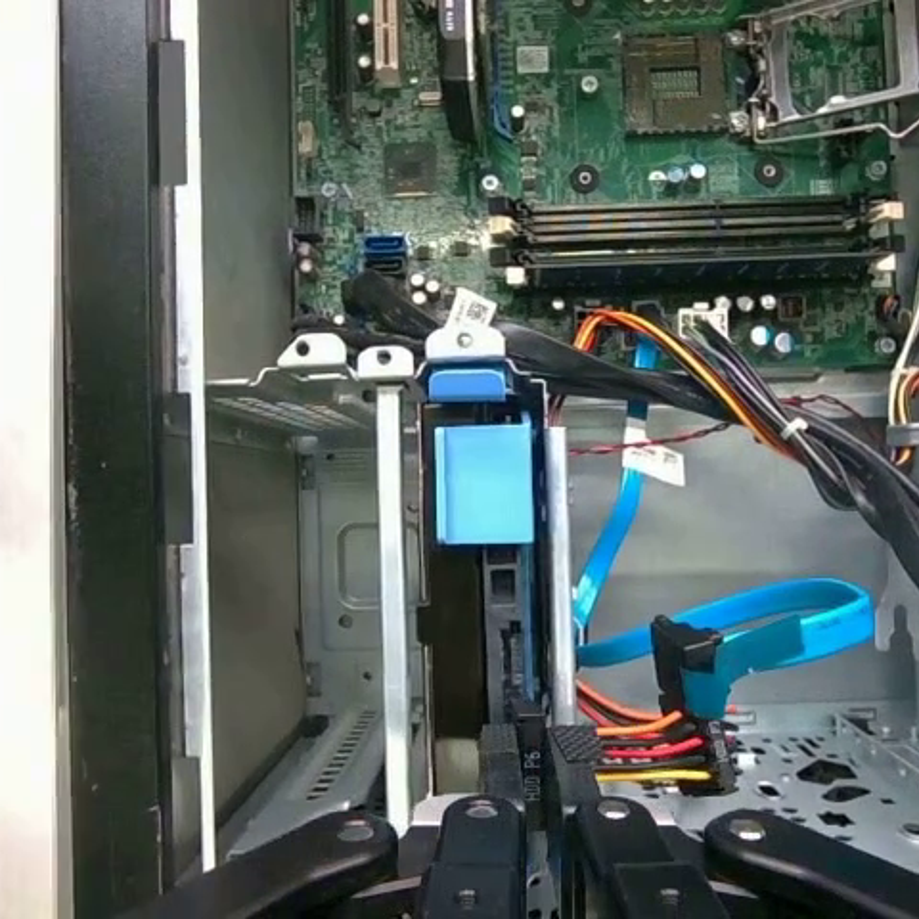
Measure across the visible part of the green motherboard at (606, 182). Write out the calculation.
Actual span: about 24.3 cm
Endpoints: (295, 179), (891, 185)
Apparent span = sqrt((891 - 295)^2 + (185 - 179)^2) = 596 px
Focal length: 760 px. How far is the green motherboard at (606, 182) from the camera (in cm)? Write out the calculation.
Depth = focal length * actual span / apparent span = 760 * 24.3 / 596 = 31.0 cm
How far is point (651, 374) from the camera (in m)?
0.26
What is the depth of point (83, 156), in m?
0.15
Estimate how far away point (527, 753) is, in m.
0.16
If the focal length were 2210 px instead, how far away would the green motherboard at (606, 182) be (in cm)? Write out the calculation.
Depth = focal length * actual span / apparent span = 2210 * 24.3 / 596 = 90.1 cm
